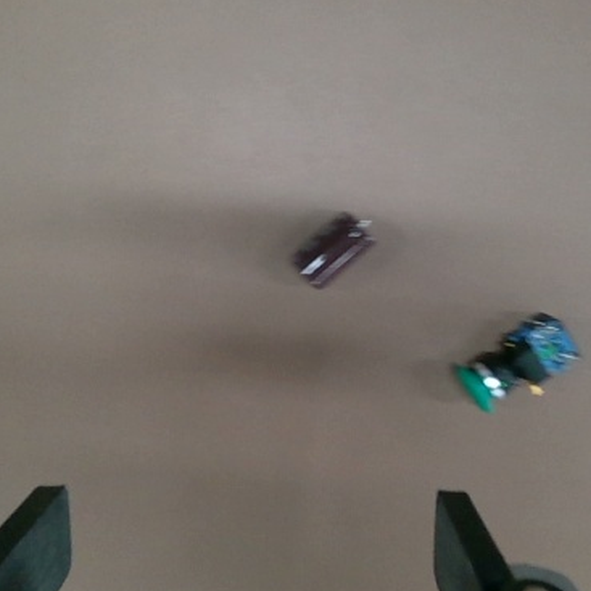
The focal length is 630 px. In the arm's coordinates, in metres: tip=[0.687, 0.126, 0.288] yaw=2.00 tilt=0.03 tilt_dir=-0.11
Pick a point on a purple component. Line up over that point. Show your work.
Purple component: pixel (332, 248)
Where the gripper would land: (285, 304)
Error right in the image ≈ 0.033 m
Error up in the image ≈ 0.042 m
Image right, in the arm's axes = (cos(yaw), sin(yaw)) = (cos(2.00), sin(2.00)) = (-0.416, 0.909)
Image up, in the arm's axes = (-sin(yaw), cos(yaw)) = (-0.909, -0.416)
Move = error right × image right + error up × image up = 0.033 × (-0.416, 0.909) + 0.042 × (-0.909, -0.416) = (-0.052, 0.013) m
Goal = tip + move = (0.687, 0.126) + (-0.052, 0.013) = (0.635, 0.139) m
Length of the move = √((-0.052)² + 0.013²) = 0.054 m
Lined up to begin with (within 0.02 m)? 0.054 ≥ 0.02, so no
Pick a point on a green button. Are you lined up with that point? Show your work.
Green button: pixel (512, 363)
Where the gripper would land: (285, 304)
Error right in the image ≈ 0.159 m
Error up in the image ≈ -0.039 m
Image right, in the arm's axes = (cos(yaw), sin(yaw)) = (cos(2.00), sin(2.00)) = (-0.416, 0.909)
Image up, in the arm's axes = (-sin(yaw), cos(yaw)) = (-0.909, -0.416)
Move = error right × image right + error up × image up = 0.159 × (-0.416, 0.909) + (-0.039) × (-0.909, -0.416) = (-0.031, 0.161) m
Goal = tip + move = (0.687, 0.126) + (-0.031, 0.161) = (0.656, 0.287) m
Length of the move = √((-0.031)² + 0.161²) = 0.164 m
Lined up (within 0.02 m)? 0.164 ≥ 0.02, so no
